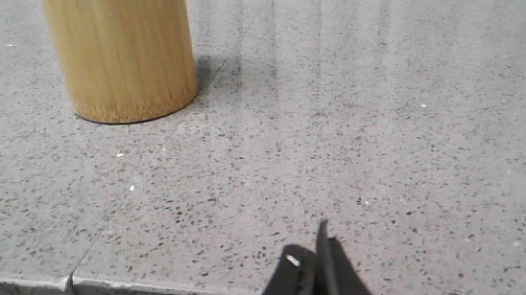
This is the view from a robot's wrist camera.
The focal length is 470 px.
To have my jaws aim straight at the bamboo holder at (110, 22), which way in my camera view: up or down?
=> Up.
